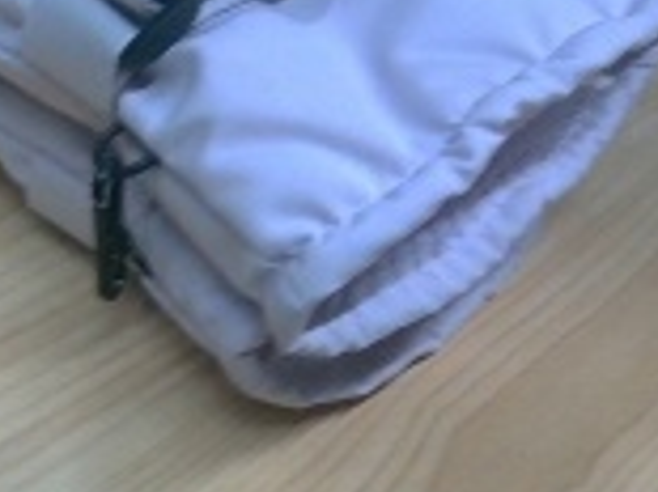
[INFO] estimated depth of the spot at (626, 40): 16.3cm.
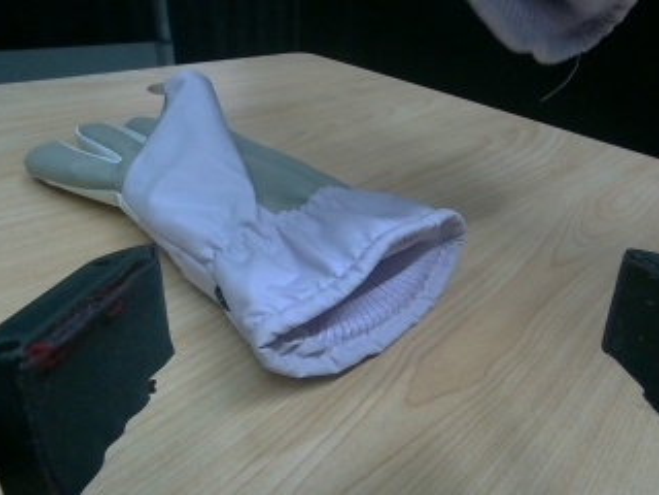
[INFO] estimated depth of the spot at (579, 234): 26.5cm.
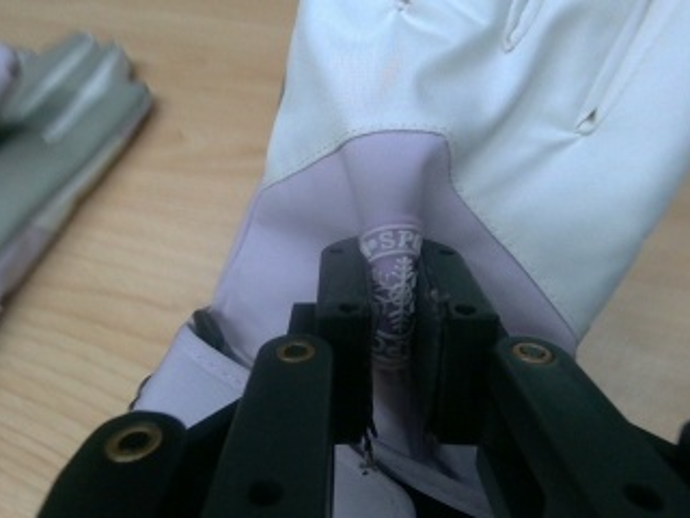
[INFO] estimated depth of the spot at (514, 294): 10.6cm.
